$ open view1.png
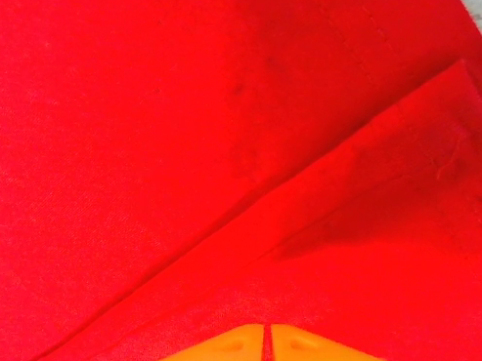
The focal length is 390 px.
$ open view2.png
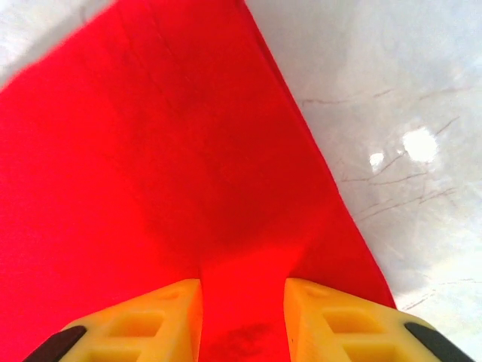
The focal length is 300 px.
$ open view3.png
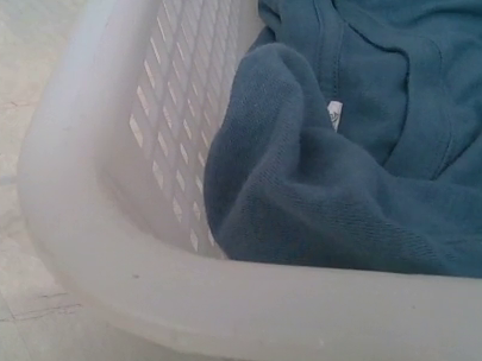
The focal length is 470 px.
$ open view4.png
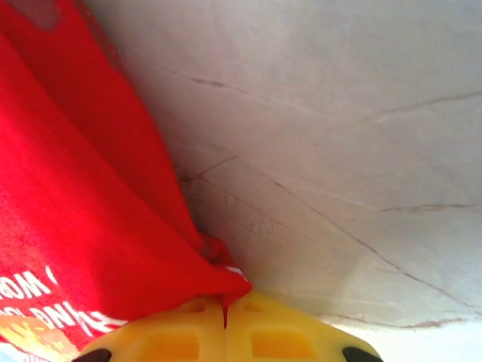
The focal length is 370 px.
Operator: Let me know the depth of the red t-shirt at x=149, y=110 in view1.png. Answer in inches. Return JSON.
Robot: {"estimate_in": 4.1}
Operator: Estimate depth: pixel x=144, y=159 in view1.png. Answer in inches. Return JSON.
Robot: {"estimate_in": 4.5}
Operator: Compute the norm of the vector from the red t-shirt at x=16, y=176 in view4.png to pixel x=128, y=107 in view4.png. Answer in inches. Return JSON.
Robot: {"estimate_in": 1.0}
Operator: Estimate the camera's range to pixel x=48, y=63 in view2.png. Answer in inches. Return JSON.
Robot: {"estimate_in": 2.7}
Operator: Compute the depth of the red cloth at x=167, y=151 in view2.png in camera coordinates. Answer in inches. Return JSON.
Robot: {"estimate_in": 3.0}
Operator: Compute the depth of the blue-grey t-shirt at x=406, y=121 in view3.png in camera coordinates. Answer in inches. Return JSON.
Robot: {"estimate_in": 7.6}
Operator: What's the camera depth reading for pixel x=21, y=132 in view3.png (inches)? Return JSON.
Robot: {"estimate_in": 9.3}
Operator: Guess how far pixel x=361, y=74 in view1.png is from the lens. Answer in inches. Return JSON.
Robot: {"estimate_in": 3.3}
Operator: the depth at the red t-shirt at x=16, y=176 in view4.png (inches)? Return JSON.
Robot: {"estimate_in": 2.5}
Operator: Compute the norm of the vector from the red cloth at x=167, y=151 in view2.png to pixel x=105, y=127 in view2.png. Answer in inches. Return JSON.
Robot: {"estimate_in": 0.6}
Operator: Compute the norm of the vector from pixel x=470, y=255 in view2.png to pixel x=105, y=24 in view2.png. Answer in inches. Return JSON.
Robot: {"estimate_in": 4.4}
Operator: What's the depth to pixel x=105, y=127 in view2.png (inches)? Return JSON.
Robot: {"estimate_in": 2.9}
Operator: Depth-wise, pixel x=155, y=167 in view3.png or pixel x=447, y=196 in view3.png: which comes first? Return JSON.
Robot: {"estimate": "pixel x=155, y=167 in view3.png"}
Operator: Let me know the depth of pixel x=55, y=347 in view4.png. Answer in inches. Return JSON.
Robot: {"estimate_in": 4.6}
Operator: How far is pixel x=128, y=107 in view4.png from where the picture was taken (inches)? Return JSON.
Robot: {"estimate_in": 2.2}
